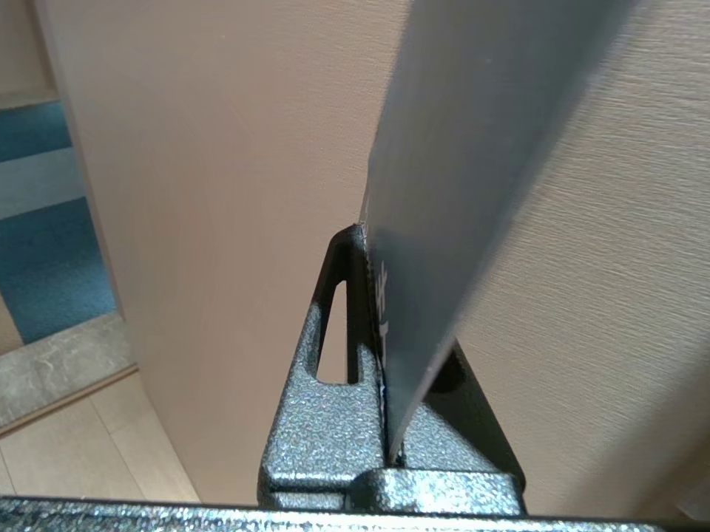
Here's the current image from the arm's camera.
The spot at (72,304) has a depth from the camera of 1328 millimetres.
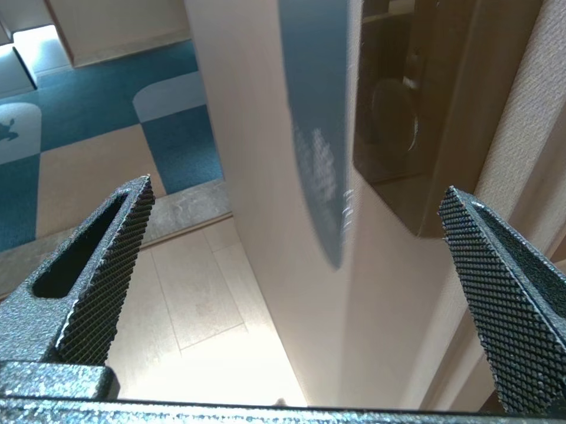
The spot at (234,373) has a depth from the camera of 1013 millimetres.
